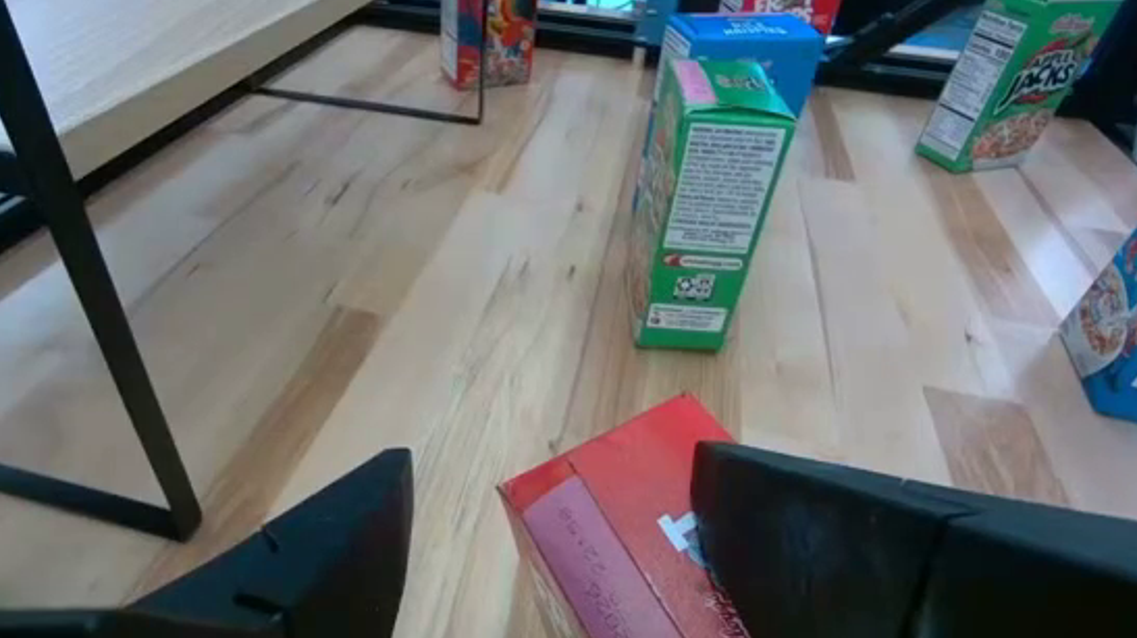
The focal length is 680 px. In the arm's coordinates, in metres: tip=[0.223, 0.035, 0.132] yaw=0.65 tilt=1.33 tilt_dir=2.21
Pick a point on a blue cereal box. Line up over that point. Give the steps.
Blue cereal box: pixel (1102, 331)
Where the gripper would land: (548, 495)
Gap right in the image: about 0.299 m
Gap up in the image: about 0.203 m
Image right, in the arm's axes = (cos(yaw), sin(yaw)) = (cos(0.65), sin(0.65)) = (0.796, 0.605)
Image up, in the arm's axes = (-sin(yaw), cos(yaw)) = (-0.605, 0.796)
Move = gap right * image right + gap up * image up = 0.299 * (0.796, 0.605) + 0.203 * (-0.605, 0.796) = (0.115, 0.342) m
New position = tip + move = (0.223, 0.035) + (0.115, 0.342) = (0.338, 0.377) m
Distance to move = sqrt(0.115^2 + 0.342^2) = 0.361 m
Lined up already (within 0.02 m)? 0.361 >= 0.02, so no
